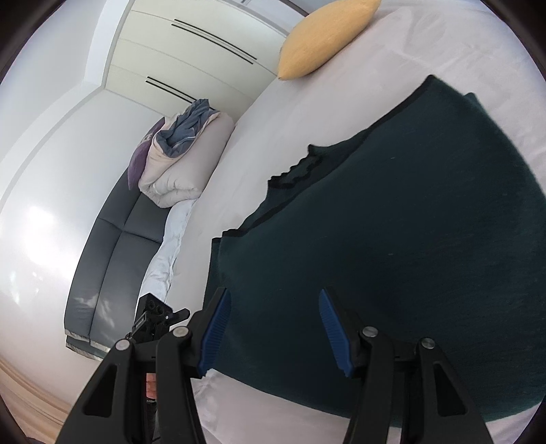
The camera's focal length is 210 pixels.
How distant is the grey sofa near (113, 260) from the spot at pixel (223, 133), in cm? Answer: ~117.6 centimeters
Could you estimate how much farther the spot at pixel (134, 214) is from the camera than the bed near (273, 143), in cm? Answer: ~90.3 centimeters
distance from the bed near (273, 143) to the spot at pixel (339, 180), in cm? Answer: ~34.5 centimeters
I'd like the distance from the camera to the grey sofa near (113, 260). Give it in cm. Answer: ~117.1 centimeters
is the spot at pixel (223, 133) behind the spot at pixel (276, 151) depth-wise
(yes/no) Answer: yes
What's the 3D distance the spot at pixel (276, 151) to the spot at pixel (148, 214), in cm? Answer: ~140.9 centimeters
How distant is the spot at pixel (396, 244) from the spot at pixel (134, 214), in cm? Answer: ~172.8 centimeters
